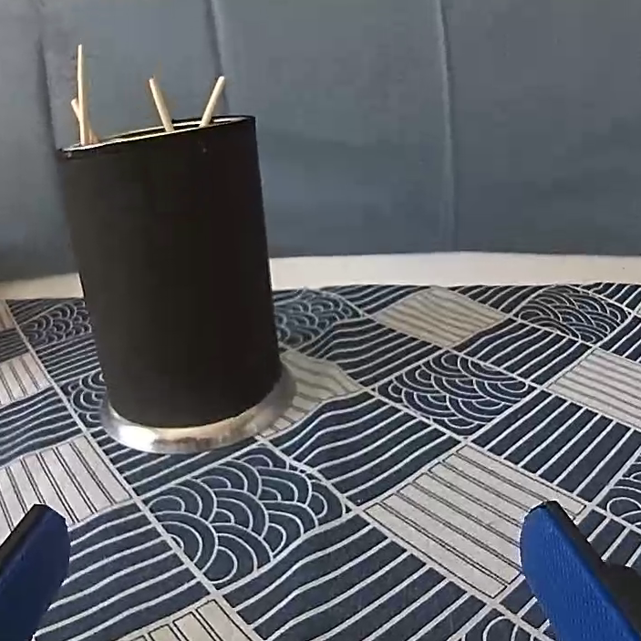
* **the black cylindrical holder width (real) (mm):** 97
